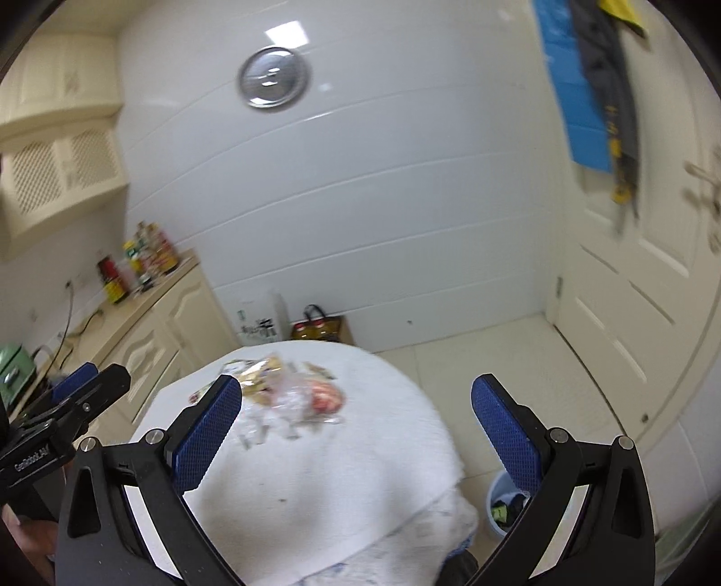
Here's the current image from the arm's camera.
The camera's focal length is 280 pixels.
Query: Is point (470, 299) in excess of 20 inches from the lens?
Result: yes
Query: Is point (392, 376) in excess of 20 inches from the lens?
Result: no
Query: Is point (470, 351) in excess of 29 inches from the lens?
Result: yes
